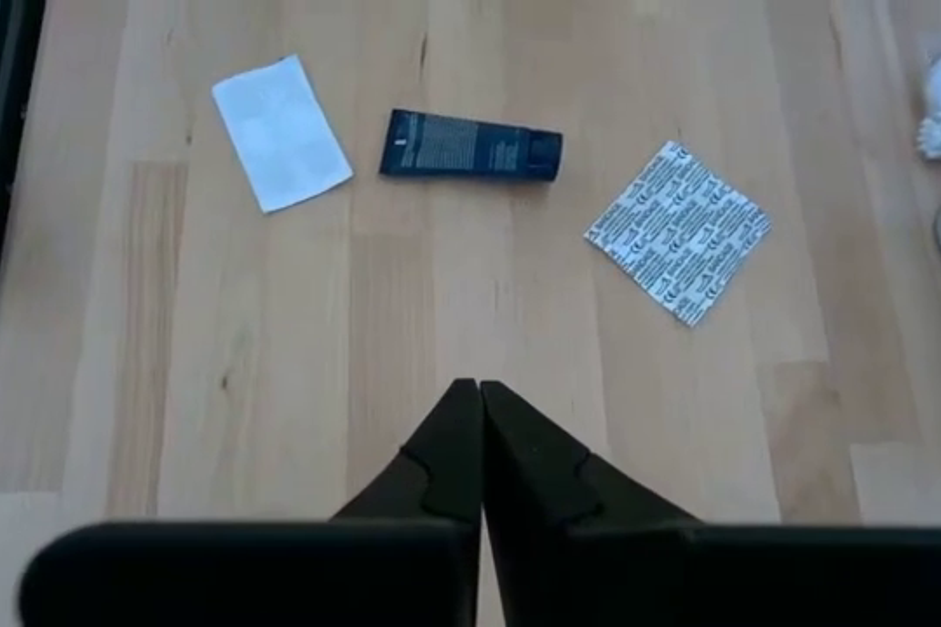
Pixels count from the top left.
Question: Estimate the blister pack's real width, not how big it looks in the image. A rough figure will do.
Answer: Approx. 81 millimetres.

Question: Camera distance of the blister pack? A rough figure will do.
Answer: Approx. 345 millimetres.

